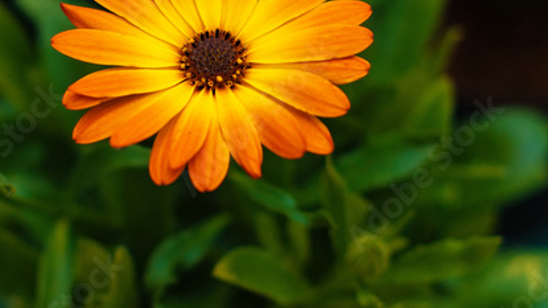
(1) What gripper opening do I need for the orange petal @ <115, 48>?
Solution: My estimate is 6 millimetres.
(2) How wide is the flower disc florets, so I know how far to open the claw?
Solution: Around 13 millimetres, I'd say.
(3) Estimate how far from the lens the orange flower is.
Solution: I'd estimate 253 millimetres.
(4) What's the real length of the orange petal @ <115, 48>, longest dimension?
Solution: Around 24 millimetres long.
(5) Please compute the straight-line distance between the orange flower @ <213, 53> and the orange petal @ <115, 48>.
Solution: ~21 millimetres
